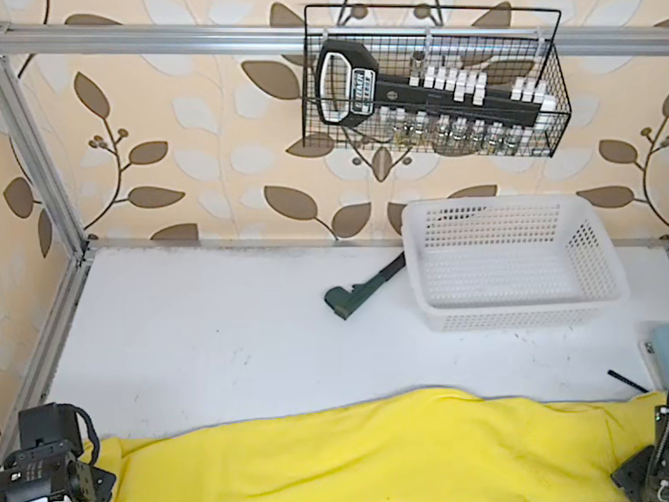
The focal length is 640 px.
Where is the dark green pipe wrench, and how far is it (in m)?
(343, 301), 1.128 m
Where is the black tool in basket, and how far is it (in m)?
(352, 88), 0.866 m
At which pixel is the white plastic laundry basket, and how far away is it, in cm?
(508, 262), 120.7 cm
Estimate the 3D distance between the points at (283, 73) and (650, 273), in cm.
77.8
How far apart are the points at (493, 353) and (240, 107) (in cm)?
58.5
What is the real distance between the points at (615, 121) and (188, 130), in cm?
71.4
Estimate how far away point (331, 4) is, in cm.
91.0
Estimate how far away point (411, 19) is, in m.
0.926
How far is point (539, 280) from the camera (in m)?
1.173
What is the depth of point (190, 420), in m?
0.994
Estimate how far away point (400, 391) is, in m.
1.008
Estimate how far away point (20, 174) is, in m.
1.094
